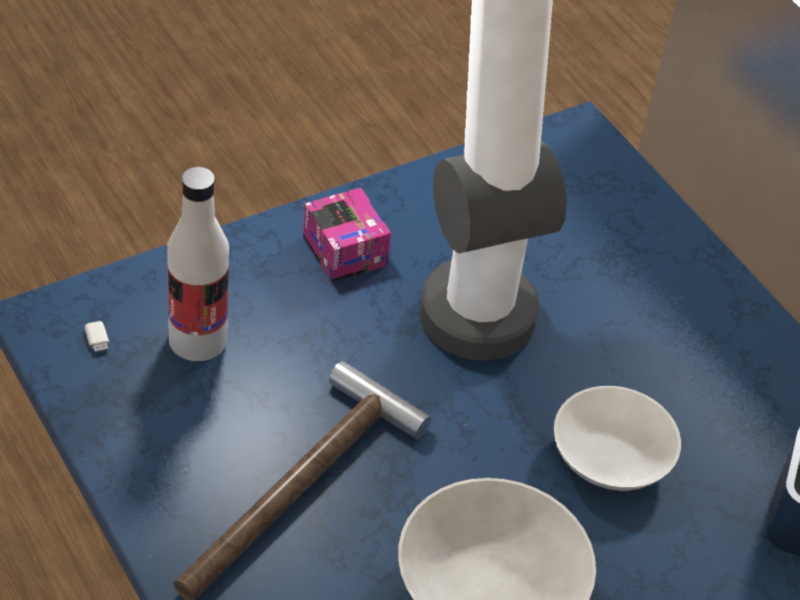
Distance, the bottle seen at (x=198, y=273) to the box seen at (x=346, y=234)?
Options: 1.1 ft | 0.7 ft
0.7 ft
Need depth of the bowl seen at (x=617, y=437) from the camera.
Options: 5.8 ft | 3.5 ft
5.8 ft
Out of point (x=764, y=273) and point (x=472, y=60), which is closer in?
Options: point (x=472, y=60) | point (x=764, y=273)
point (x=472, y=60)
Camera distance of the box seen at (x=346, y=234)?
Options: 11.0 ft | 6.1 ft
6.1 ft
